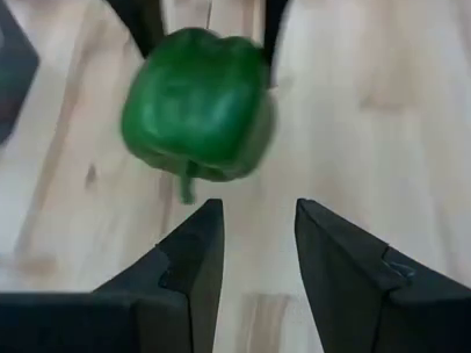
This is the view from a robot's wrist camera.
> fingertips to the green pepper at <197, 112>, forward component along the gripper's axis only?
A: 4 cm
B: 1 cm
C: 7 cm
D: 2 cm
C
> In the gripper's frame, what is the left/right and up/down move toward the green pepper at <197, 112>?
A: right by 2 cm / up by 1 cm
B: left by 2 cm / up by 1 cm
B
